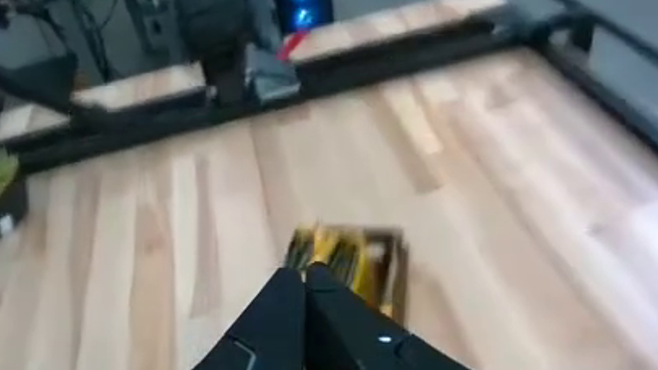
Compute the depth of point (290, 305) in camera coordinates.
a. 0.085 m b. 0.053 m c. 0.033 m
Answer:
a
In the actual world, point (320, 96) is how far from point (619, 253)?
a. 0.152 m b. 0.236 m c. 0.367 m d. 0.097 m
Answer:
c
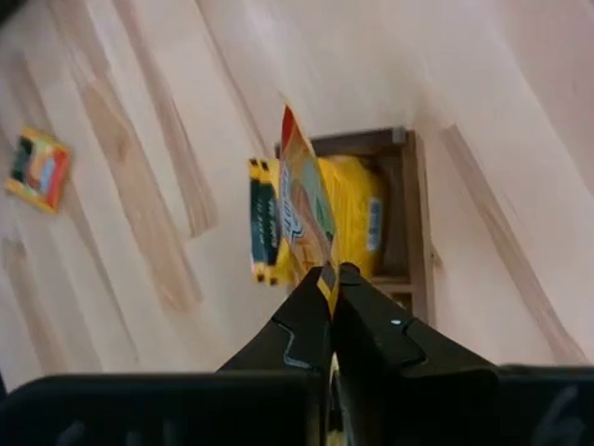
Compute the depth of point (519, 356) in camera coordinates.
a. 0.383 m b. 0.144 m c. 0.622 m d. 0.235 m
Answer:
d
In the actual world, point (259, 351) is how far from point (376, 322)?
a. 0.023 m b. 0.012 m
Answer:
a
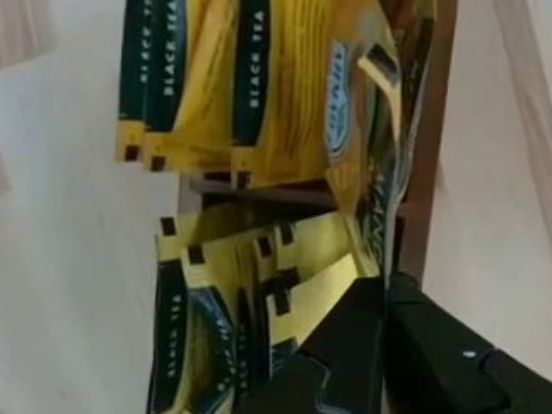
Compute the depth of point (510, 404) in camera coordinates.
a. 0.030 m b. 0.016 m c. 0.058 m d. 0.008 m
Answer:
c
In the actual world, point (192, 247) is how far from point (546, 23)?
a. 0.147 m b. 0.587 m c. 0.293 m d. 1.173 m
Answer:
a
